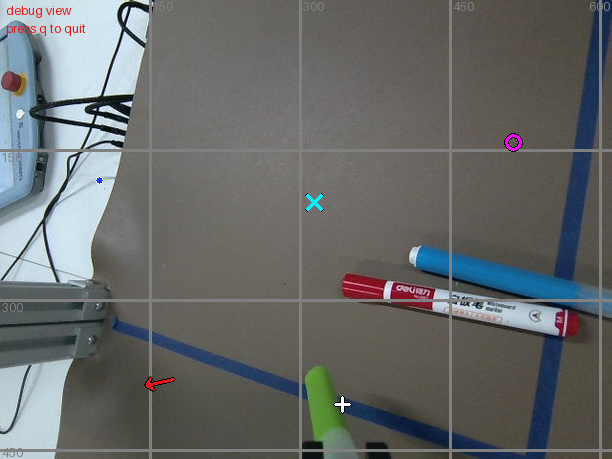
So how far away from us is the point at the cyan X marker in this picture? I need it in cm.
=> Somewhere near 34.6cm.
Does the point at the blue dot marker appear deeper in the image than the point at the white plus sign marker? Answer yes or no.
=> yes
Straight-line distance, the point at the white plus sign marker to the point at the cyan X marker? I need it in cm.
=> Around 15.1cm, point to point.
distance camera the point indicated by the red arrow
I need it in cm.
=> Approximately 39.3cm.
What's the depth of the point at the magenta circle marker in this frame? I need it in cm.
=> It's roughly 28.8cm from the lens.
